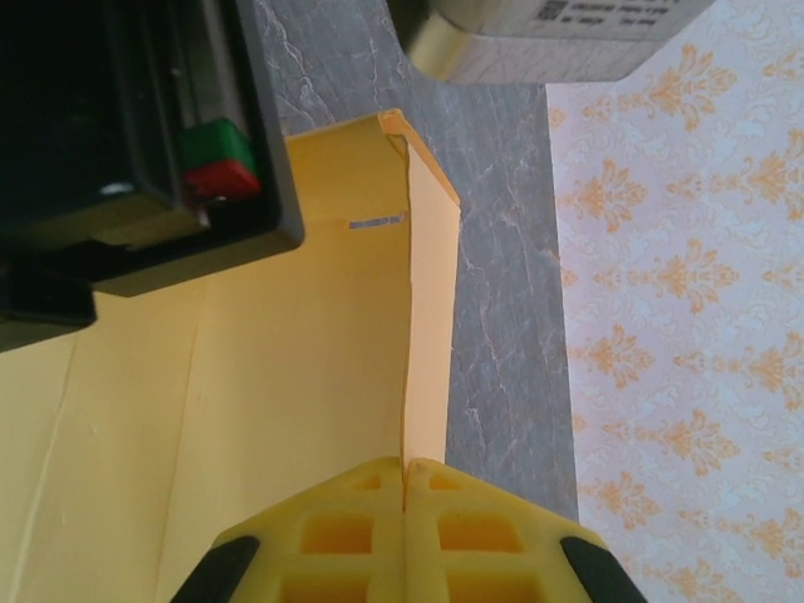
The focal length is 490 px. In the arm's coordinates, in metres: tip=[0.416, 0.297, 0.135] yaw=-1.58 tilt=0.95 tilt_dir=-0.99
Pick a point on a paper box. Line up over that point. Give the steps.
Paper box: pixel (221, 392)
Going straight down, the gripper lands at: (165, 405)
Offset right in the picture ≈ 0.011 m
Offset up in the picture ≈ 0.005 m
Picture right, in the arm's axes = (cos(yaw), sin(yaw)) = (cos(-1.58), sin(-1.58)) = (-0.009, -1.000)
Picture up, in the arm's axes = (-sin(yaw), cos(yaw)) = (1.000, -0.009)
Move = offset right × picture right + offset up × picture up = 0.011 × (-0.009, -1.000) + 0.005 × (1.000, -0.009) = (0.005, -0.011) m
Goal = tip + move = (0.416, 0.297) + (0.005, -0.011) = (0.421, 0.286) m
Distance to move = √(0.005² + (-0.011)²) = 0.012 m
Lined up already (within 0.02 m)? 0.012 < 0.02, so yes
